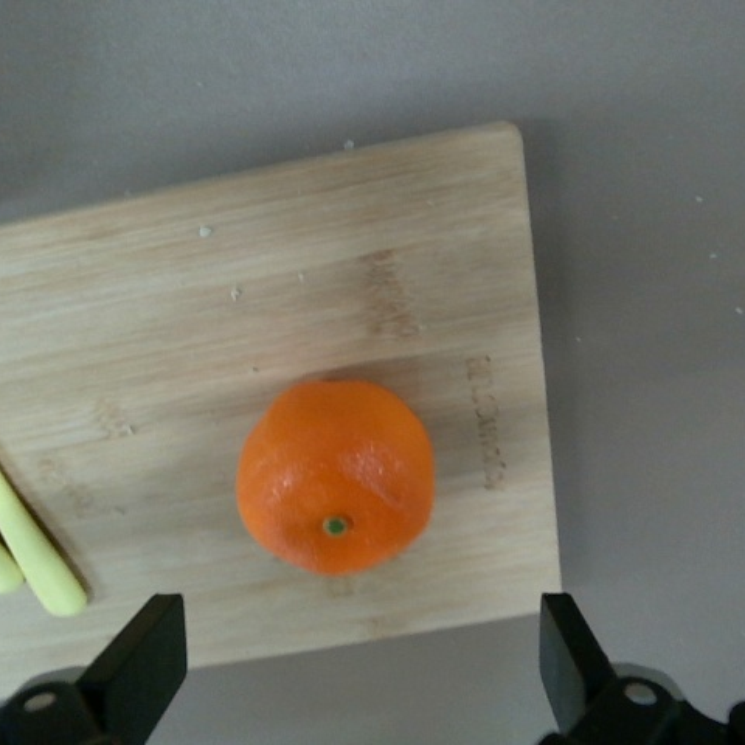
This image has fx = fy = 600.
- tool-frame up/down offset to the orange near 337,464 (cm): up 3.1
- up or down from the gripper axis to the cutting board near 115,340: up
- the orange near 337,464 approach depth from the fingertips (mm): 39
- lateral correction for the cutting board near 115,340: left
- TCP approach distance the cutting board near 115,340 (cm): 7.4
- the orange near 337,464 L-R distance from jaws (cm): left 1.1
